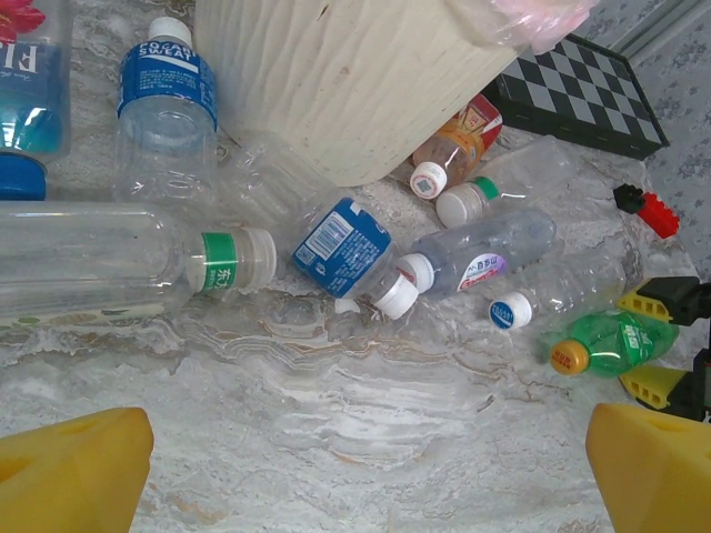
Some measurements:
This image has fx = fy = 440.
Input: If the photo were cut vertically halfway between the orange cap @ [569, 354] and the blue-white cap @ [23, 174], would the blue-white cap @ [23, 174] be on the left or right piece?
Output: Left
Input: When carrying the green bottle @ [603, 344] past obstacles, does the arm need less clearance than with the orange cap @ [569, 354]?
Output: No
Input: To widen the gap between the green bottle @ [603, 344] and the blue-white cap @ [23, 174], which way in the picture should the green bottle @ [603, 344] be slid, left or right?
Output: Right
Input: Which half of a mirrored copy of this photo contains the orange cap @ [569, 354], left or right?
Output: Left
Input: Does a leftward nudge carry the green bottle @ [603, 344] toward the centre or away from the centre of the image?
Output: Toward the centre
